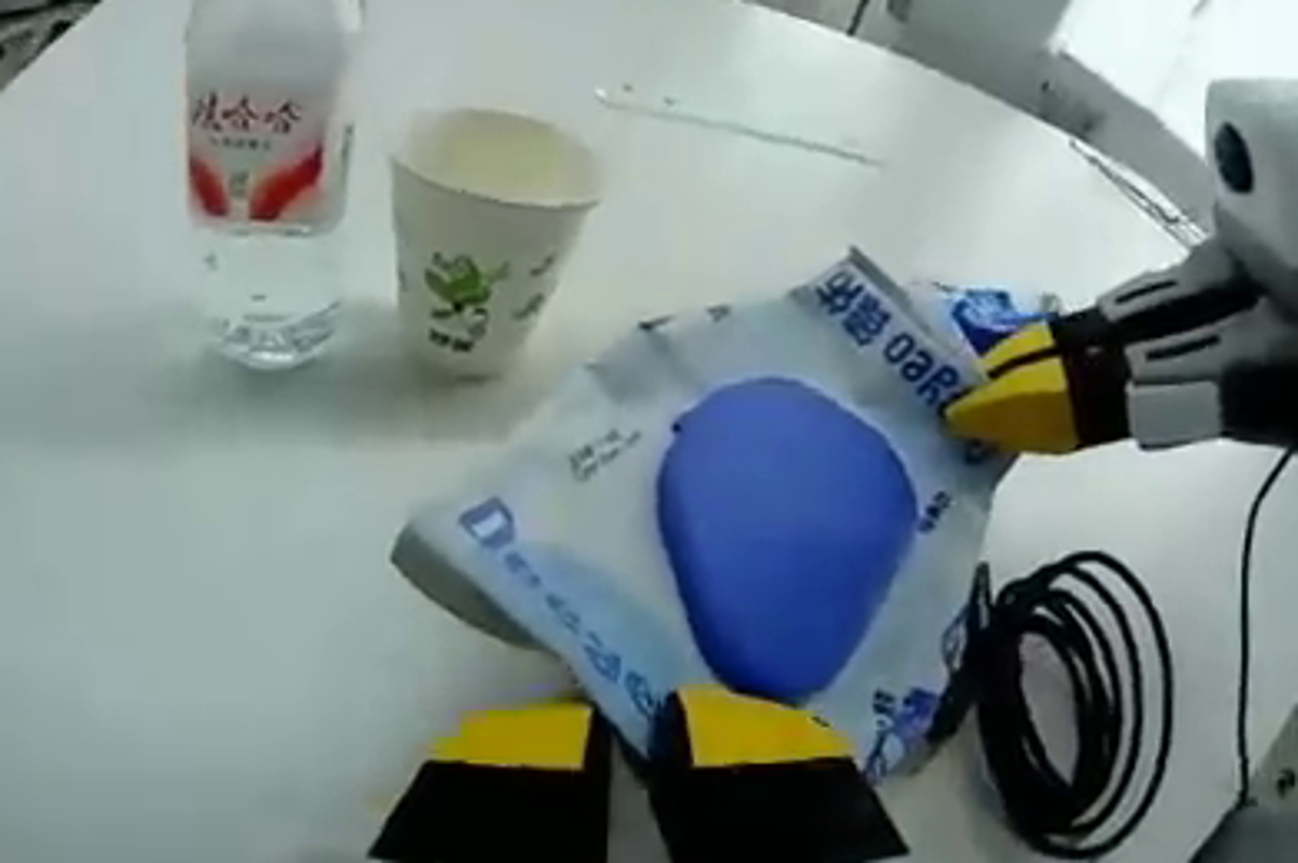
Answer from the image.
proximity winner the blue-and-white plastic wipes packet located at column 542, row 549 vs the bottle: the blue-and-white plastic wipes packet
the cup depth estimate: 21.5 cm
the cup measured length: 9.4 cm
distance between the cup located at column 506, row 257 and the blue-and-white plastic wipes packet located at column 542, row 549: 11.8 cm
